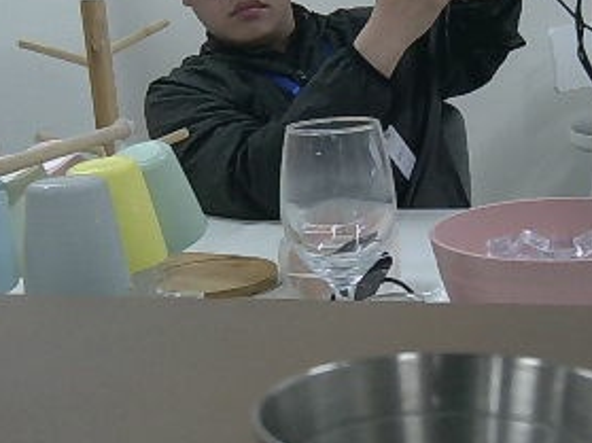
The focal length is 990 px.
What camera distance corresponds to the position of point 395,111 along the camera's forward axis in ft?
4.34

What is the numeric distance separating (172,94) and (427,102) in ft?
1.20

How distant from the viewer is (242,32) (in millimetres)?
1424

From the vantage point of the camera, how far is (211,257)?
1069 millimetres

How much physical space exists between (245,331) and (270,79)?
37.88 inches

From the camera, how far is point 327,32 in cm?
152.1

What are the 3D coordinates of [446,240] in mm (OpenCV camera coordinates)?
(117, 15, 760)

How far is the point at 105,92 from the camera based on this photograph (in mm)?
1019

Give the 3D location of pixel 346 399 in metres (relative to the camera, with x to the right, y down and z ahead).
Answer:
(0.011, 0.040, 0.219)

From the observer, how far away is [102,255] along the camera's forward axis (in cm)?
71.6

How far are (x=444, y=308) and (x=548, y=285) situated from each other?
0.430 ft

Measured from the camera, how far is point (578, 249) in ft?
2.50

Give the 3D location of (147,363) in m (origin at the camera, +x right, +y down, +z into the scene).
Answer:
(-0.074, 0.071, 0.502)

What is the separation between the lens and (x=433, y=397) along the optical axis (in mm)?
224

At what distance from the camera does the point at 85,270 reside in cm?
71.1
